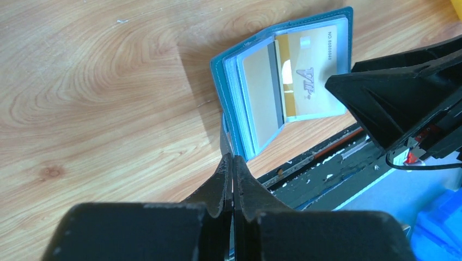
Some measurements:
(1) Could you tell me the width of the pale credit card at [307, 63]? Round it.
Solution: approx. 5 centimeters
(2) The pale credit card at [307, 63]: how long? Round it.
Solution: approx. 8 centimeters
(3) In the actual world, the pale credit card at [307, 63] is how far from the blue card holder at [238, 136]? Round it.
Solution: approx. 9 centimeters
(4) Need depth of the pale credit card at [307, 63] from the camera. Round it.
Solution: approx. 22 centimeters
